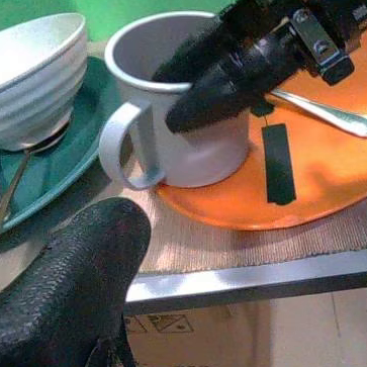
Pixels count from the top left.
Could you estimate how far the grey mug at 201,157 is from the camera? 0.241 m
Compute the depth of pixel 339,334 in camera coordinates. 0.813 m
what is distance between pixel 234,68 and the grey mug at 201,157 0.069 m
